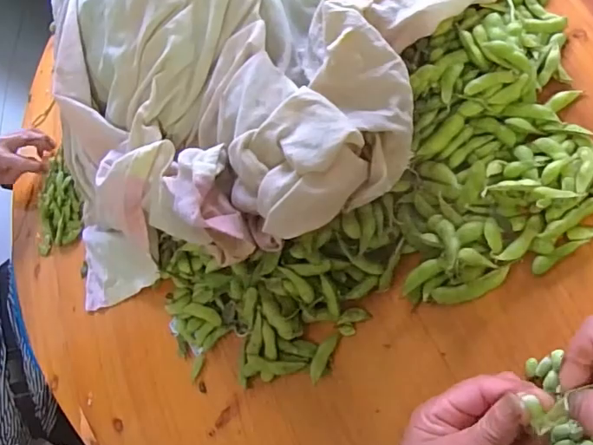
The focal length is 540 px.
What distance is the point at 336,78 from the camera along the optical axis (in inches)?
13.52

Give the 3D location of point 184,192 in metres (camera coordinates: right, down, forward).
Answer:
(-0.074, -0.018, 0.341)

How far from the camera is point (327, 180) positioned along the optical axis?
32.7 centimetres

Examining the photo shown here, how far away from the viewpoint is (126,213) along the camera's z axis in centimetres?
41.5

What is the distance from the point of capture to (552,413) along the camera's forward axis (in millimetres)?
250

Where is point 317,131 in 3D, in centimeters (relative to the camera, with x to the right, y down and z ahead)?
(1.2, -5.5, 33.0)

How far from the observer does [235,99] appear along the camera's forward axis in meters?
0.358

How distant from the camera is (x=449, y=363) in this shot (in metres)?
0.354

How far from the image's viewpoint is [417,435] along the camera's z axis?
0.285 meters

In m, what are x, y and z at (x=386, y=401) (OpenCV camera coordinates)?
(0.060, 0.130, 0.372)

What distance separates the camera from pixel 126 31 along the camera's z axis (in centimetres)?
42.1

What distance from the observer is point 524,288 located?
0.337 m
